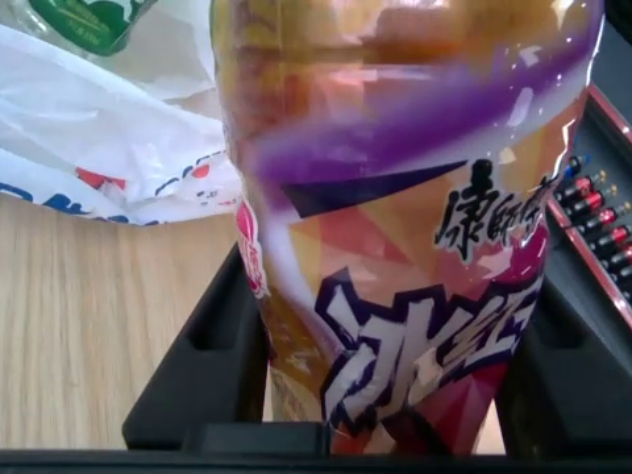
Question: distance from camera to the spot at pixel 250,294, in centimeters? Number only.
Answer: 9.3

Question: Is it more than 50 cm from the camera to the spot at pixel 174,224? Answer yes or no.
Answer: no

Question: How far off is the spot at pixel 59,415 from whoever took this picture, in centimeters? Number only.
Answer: 17.9

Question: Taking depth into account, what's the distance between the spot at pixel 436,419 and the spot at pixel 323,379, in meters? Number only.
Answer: 0.024

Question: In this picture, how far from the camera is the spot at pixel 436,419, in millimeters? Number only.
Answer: 83

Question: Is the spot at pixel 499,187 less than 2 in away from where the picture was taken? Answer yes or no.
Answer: no

